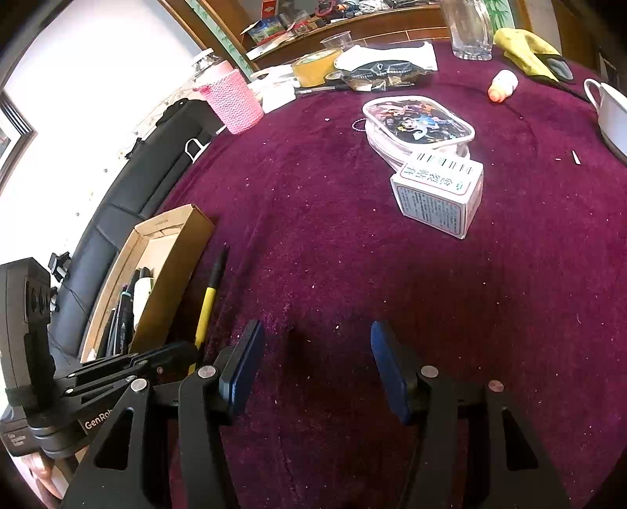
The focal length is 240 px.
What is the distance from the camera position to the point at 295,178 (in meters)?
0.227

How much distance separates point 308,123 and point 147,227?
11.07 inches

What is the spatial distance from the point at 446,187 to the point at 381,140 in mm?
77

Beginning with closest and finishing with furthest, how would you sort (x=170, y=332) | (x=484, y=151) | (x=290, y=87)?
(x=484, y=151) → (x=170, y=332) → (x=290, y=87)

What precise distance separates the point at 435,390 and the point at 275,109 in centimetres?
47.5

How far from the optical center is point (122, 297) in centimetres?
21.2

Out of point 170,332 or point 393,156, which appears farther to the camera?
point 170,332

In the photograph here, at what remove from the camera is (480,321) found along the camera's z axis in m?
0.100

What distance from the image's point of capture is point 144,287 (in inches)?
7.93

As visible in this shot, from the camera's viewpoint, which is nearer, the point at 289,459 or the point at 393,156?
the point at 289,459

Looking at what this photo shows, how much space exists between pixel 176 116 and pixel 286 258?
142.7 centimetres

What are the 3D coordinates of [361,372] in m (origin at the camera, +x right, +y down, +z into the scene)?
(0.025, 0.057, 0.116)

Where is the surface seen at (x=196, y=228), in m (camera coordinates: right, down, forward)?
(-0.122, -0.038, 0.227)

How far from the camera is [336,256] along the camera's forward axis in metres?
0.160

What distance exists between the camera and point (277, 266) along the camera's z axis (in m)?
0.180

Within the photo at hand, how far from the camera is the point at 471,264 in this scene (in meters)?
0.116

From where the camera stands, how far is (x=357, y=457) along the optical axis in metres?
0.093

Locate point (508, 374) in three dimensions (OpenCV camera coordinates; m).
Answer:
(0.094, 0.053, 0.079)

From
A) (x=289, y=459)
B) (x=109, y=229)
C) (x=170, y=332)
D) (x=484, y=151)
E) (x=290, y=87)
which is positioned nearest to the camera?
(x=289, y=459)

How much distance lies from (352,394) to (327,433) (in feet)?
0.087

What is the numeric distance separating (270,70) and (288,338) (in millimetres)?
518

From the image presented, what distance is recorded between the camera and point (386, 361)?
0.289 ft

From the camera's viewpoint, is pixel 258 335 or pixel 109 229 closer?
pixel 258 335
